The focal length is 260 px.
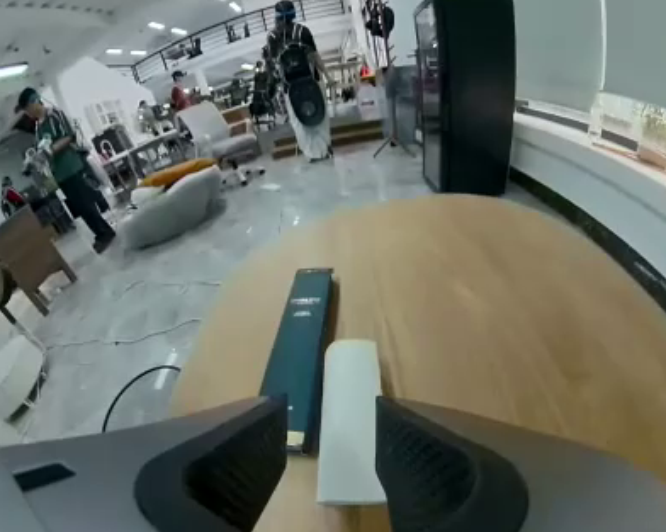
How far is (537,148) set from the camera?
3.571ft

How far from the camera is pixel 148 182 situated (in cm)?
147.2

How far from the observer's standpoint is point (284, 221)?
1508 mm

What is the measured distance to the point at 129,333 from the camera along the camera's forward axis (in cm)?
96.4

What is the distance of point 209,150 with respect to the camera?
213.6cm

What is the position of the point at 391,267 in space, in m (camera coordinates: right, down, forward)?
(0.067, 0.002, 0.290)

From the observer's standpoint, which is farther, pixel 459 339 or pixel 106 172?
pixel 106 172

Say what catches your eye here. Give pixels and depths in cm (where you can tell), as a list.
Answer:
- long dark blue box [299,347]: 20.2 cm
- worktop [524,305]: 20.7 cm
- slim white box [349,415]

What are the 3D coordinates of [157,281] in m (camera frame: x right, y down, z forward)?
(-0.986, 0.080, 1.279)

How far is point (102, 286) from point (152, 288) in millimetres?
602

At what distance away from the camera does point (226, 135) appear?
240.1cm

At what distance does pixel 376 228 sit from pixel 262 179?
230.2 cm

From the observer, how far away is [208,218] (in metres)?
1.857

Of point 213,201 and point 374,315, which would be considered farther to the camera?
point 213,201

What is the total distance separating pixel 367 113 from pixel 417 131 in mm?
1029

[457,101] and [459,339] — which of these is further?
[457,101]

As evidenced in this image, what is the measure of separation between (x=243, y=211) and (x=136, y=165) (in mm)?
3199

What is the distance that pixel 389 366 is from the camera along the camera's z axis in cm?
19.3
